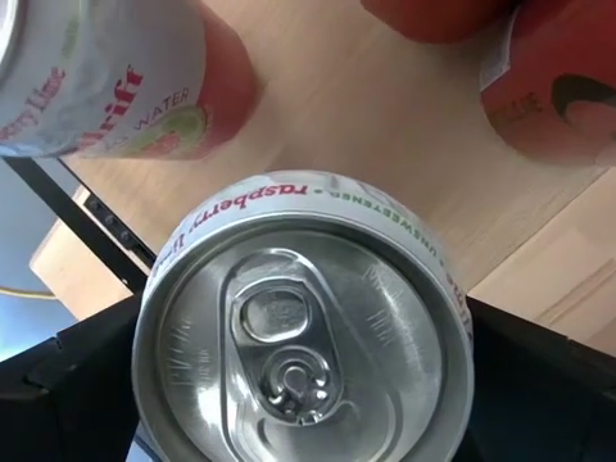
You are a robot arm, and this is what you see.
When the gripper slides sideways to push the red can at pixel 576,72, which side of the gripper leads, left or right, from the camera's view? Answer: right
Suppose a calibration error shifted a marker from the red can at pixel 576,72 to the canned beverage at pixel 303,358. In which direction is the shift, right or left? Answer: left
